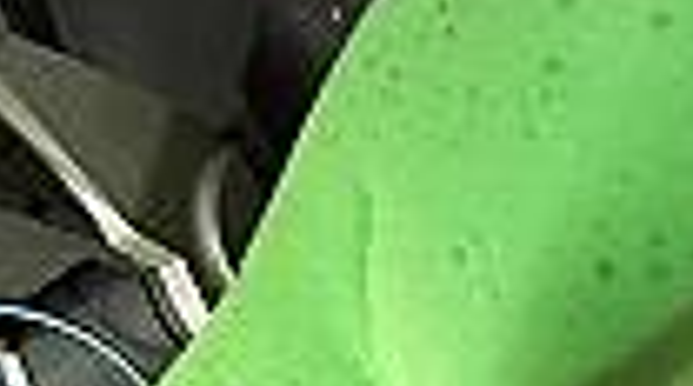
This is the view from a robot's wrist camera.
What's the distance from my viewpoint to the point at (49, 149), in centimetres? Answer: The camera is 22.3 centimetres from the point at (49, 149).
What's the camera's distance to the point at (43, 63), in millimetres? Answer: Looks like 239 millimetres.
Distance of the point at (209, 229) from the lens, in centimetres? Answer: Its depth is about 24.0 centimetres.
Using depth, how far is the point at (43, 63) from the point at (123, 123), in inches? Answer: It's about 1.5 inches.
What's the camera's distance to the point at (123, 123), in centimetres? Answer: That's 24.4 centimetres.
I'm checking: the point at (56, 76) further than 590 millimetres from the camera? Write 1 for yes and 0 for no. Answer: 0
